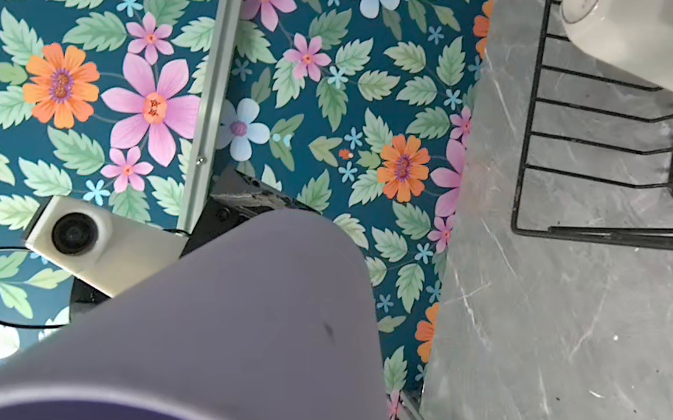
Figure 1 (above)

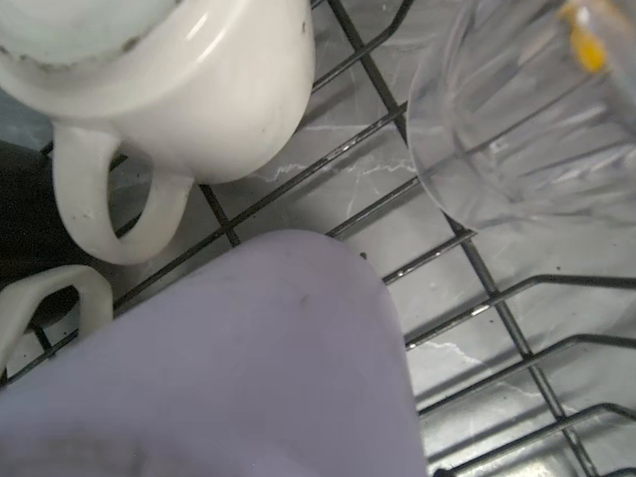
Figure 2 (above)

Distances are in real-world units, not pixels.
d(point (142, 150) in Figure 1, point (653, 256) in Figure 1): 66.1 cm
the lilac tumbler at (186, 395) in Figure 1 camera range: 6.5 cm
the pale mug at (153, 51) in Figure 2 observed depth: 7.5 cm
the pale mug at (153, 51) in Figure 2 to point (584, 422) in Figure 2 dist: 20.9 cm
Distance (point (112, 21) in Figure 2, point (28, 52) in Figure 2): 2.0 cm
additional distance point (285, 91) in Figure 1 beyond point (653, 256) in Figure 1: 40.4 cm
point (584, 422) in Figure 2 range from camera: 17.6 cm
